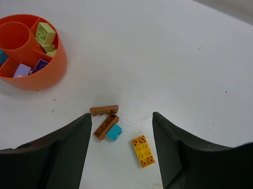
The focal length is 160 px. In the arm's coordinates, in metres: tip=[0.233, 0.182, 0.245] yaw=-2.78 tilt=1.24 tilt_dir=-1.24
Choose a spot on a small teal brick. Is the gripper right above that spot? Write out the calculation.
Small teal brick: pixel (114, 132)
Where the gripper would land: (115, 137)
Offset right in the image ≈ -0.004 m
Offset up in the image ≈ 0.009 m
Image right, in the arm's axes = (cos(yaw), sin(yaw)) = (cos(-2.78), sin(-2.78)) = (-0.935, -0.354)
Image up, in the arm's axes = (-sin(yaw), cos(yaw)) = (0.354, -0.935)
Move = offset right · image right + offset up · image up = -0.004 · (-0.935, -0.354) + 0.009 · (0.354, -0.935) = (0.007, -0.007) m
New position = tip + move = (0.233, 0.182) + (0.007, -0.007) = (0.240, 0.175) m
Distance to move = √(0.007² + (-0.007)²) = 0.010 m
Lined up (within 0.02 m)? 0.010 < 0.02, so yes
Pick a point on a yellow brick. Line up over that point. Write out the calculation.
Yellow brick: pixel (143, 151)
Where the gripper would land: (115, 137)
Offset right in the image ≈ 0.060 m
Offset up in the image ≈ -0.028 m
Image right, in the arm's axes = (cos(yaw), sin(yaw)) = (cos(-2.78), sin(-2.78)) = (-0.935, -0.354)
Image up, in the arm's axes = (-sin(yaw), cos(yaw)) = (0.354, -0.935)
Move = offset right · image right + offset up · image up = 0.060 · (-0.935, -0.354) + (-0.028) · (0.354, -0.935) = (-0.066, 0.005) m
New position = tip + move = (0.233, 0.182) + (-0.066, 0.005) = (0.167, 0.187) m
Distance to move = √((-0.066)² + 0.005²) = 0.066 m
Lined up before the move (within 0.02 m)? 0.066 ≥ 0.02, so no
